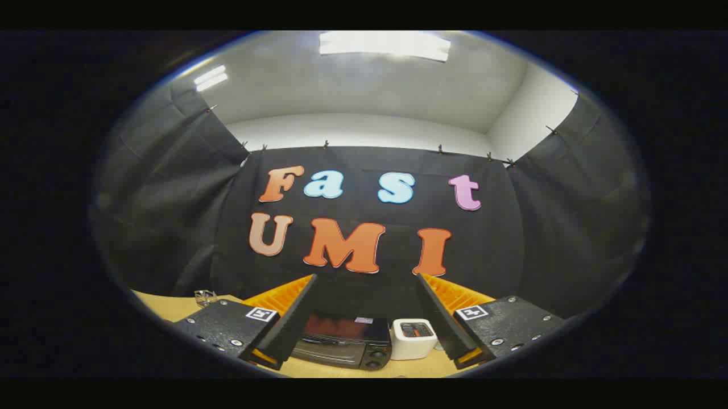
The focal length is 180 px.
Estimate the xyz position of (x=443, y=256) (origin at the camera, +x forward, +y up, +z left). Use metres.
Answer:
(0.716, -0.237, -0.317)

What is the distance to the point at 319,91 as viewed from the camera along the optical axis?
1.514 meters

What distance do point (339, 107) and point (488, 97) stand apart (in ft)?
5.594

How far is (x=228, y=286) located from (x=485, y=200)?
59.21 inches

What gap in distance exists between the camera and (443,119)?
178.6 cm

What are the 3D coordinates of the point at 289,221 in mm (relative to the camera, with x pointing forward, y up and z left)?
(819, -75, 384)

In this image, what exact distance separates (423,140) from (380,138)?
1.465ft

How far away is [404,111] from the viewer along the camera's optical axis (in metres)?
1.764

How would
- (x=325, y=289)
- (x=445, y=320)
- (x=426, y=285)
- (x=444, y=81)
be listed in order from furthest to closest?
(x=444, y=81) > (x=325, y=289) > (x=426, y=285) > (x=445, y=320)

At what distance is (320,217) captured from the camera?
0.819 meters

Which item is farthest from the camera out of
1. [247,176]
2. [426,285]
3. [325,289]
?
[247,176]

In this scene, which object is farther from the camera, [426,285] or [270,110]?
[270,110]

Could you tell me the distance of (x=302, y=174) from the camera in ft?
3.056

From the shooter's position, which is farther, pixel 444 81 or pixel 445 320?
pixel 444 81

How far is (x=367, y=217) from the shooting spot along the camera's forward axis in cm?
80.4

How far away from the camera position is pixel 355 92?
1.541 m

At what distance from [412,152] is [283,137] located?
1437mm

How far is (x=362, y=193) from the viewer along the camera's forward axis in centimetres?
85.3

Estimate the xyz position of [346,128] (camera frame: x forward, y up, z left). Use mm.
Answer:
(1732, 960, 242)

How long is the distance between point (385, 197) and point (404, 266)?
362 millimetres

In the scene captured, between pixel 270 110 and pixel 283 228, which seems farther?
pixel 270 110

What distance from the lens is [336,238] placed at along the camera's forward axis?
770 millimetres

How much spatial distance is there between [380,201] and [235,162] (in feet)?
3.229
